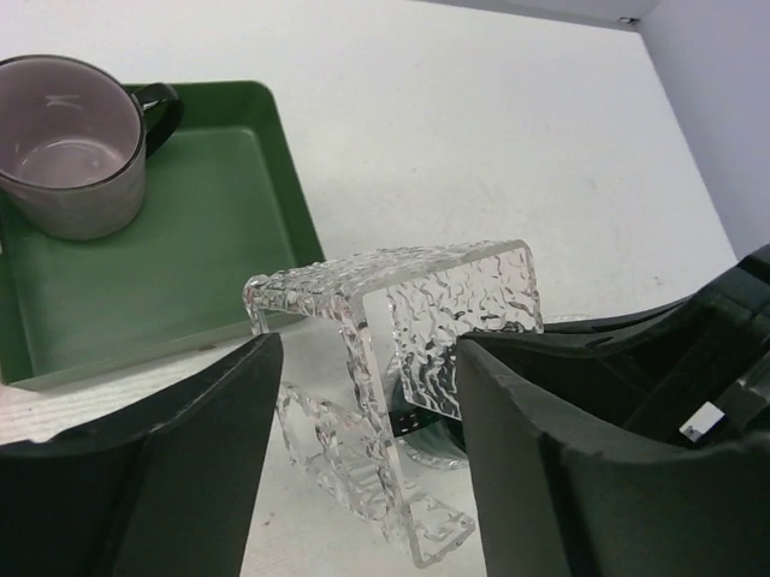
How far does the arm still need to advance before the fingertips are even with the tray at (142,293)? No need to be exact. Answer in a sentence.
Counting only the direction the gripper points, the tray at (142,293) is ahead of the jaw tips by 130 millimeters.

what sideways move puts the gripper in line with the mauve mug at (76,138)? No need to be exact. Answer in a sentence.
The left/right gap between the gripper fingers and the mauve mug at (76,138) measures 216 millimeters left.

hmm, the tray at (142,293)... left of my hand or right? Answer in a sentence.
Horizontally, the tray at (142,293) is offset from the gripper to the left.

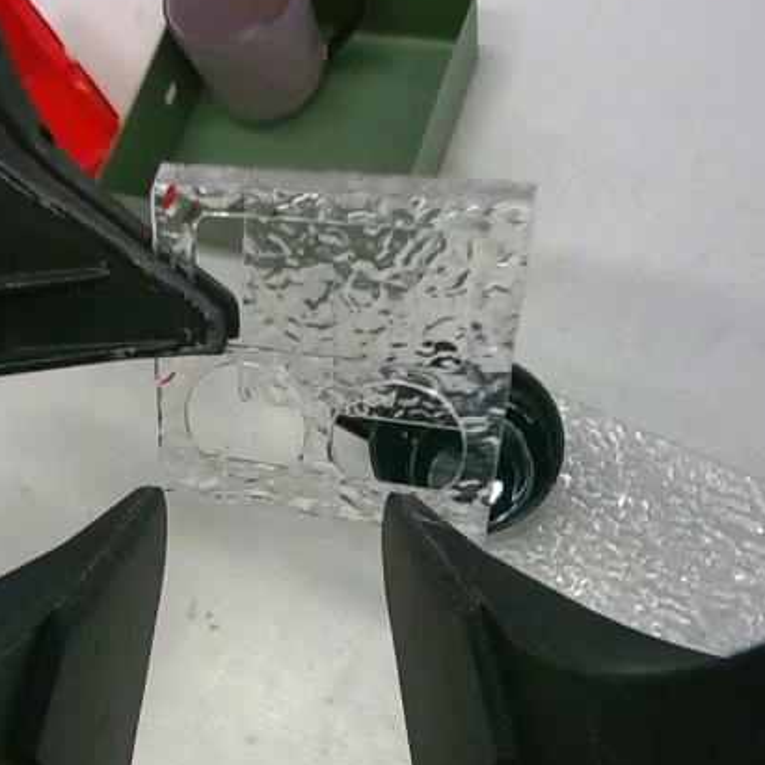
How far does the arm still need to advance before the fingertips are even with the mauve mug at (244,25)? No need to be exact. Answer in a sentence.
Counting only the direction the gripper points, the mauve mug at (244,25) is ahead of the jaw tips by 380 millimeters.

what sideways move puts the gripper in line with the tray at (382,114)? No need to be exact. Answer in a sentence.
The left/right gap between the gripper fingers and the tray at (382,114) measures 69 millimeters right.

hmm, the mauve mug at (244,25)... left of my hand or right? Answer in a sentence.
Horizontally, the mauve mug at (244,25) is offset from the gripper to the left.

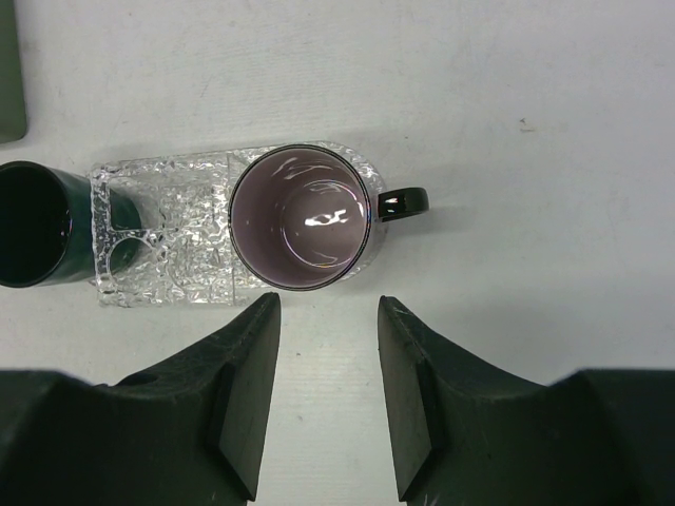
How far does the arm still need to advance before the fingertips are even with the green box at (17,100)? No need to be exact. Answer in a sentence.
Counting only the direction the gripper points, the green box at (17,100) is ahead of the jaw tips by 266 millimeters.

what sideways move puts the gripper in line with the green box at (17,100)? No need to be exact. Answer in a sentence.
The left/right gap between the gripper fingers and the green box at (17,100) measures 288 millimeters left.

